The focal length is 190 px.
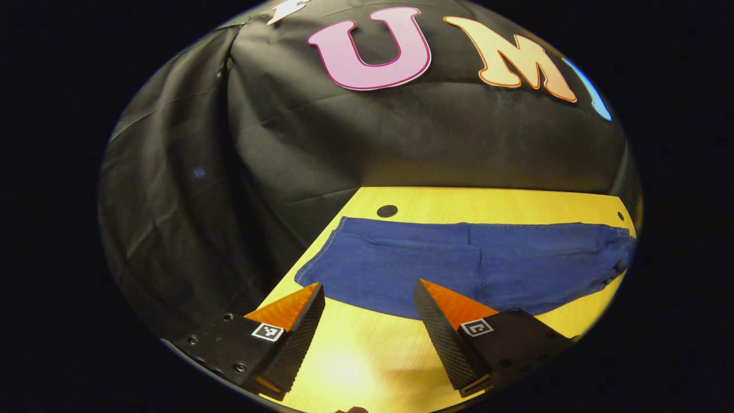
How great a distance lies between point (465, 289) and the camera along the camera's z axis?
0.218 meters

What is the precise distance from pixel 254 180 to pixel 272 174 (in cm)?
9.3

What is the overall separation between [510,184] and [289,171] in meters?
0.679

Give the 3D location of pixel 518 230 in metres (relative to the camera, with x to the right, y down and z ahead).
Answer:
(0.310, 0.048, 0.278)

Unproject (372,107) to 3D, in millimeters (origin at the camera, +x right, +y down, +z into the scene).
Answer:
(15, -288, 388)

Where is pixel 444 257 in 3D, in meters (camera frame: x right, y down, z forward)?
(0.135, 0.092, 0.286)

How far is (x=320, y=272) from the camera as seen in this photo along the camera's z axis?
314 millimetres

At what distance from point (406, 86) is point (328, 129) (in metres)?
0.250

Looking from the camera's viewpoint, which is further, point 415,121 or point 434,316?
point 415,121

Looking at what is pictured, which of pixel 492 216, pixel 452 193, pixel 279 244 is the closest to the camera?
pixel 492 216

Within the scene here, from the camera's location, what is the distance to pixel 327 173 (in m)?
0.550

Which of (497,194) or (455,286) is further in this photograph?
(497,194)

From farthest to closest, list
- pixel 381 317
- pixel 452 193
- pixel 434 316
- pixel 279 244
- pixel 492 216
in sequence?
pixel 279 244 > pixel 452 193 > pixel 492 216 > pixel 381 317 > pixel 434 316

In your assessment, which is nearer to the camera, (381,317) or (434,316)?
(434,316)

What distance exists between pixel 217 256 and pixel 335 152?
1.812ft

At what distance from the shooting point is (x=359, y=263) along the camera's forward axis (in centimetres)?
32.2

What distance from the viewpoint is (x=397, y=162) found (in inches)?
18.72

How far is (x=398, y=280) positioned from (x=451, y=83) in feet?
1.542

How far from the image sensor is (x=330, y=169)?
1.777 feet

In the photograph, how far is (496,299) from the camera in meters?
0.184

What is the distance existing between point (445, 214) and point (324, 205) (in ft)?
1.301

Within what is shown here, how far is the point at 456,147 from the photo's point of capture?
387 mm

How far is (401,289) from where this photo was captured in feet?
0.838
